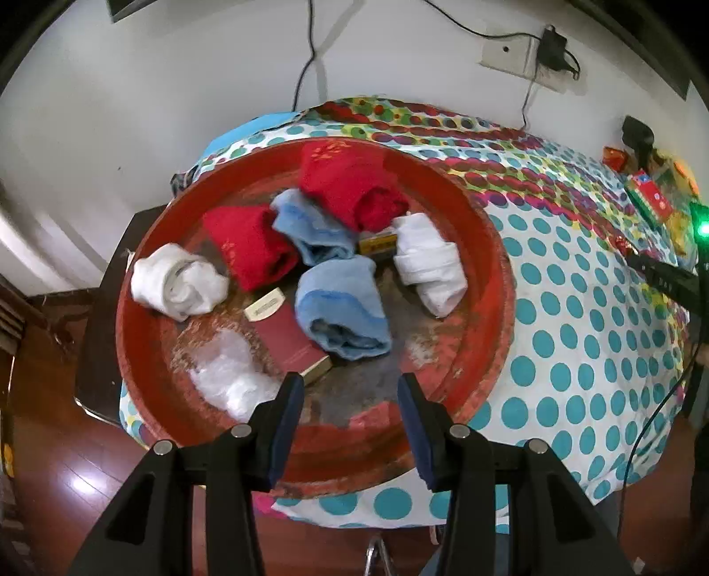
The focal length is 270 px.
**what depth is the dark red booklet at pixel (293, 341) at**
About 0.16 meters

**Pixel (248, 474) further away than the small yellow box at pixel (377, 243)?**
No

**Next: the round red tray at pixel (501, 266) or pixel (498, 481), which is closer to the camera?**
Pixel (498, 481)

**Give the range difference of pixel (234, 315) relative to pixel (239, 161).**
About -0.05 meters

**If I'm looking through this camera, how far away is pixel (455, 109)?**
About 0.33 meters

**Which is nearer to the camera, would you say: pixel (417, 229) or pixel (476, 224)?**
Pixel (417, 229)

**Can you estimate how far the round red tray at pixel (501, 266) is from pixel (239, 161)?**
About 0.27 meters

